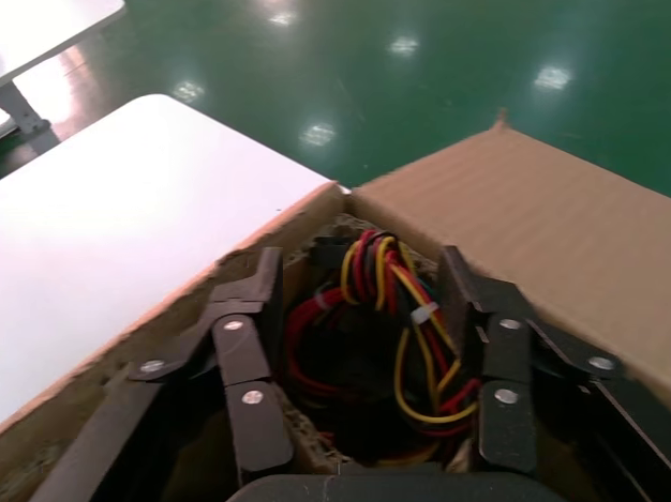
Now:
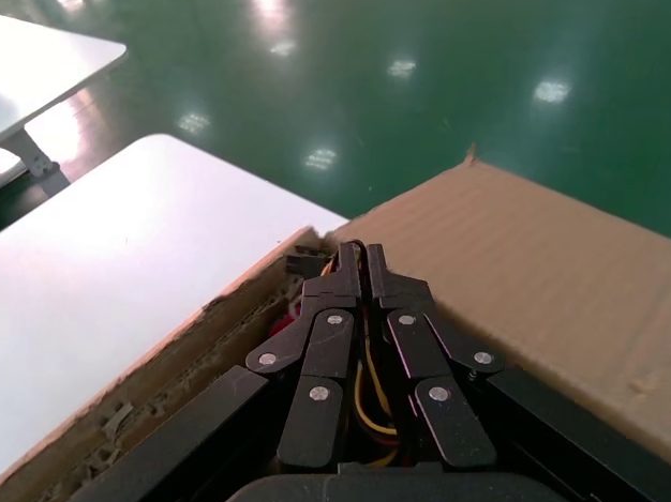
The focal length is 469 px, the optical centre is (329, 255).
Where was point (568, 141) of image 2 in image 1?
[570, 128]
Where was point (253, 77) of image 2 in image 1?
[253, 45]
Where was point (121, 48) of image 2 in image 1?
[118, 3]
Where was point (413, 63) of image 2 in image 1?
[415, 42]
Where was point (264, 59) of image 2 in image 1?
[264, 27]
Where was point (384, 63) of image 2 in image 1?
[387, 40]
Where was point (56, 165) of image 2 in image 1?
[46, 123]
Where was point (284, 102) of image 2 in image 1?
[284, 73]
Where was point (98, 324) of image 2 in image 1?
[89, 286]
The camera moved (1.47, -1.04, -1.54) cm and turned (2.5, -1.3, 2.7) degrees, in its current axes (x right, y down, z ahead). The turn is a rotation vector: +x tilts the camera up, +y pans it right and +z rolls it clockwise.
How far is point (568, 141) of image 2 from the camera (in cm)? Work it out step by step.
Same point in image 1: (570, 128)
Lens distortion: small
With the camera's turn undone = (570, 128) rotated by (-2.5, 1.3, -2.7) degrees = (575, 137)
Parallax in x = 575 - 568 = 7 px, too small to triangulate
Depth ≈ 164.0 cm
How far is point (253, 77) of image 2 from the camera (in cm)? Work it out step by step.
Same point in image 1: (253, 45)
Lens distortion: small
With the camera's turn undone = (253, 45) rotated by (-2.5, 1.3, -2.7) degrees = (256, 73)
Parallax in y = 73 - 77 = -4 px, too small to triangulate
Depth ≈ 225.0 cm
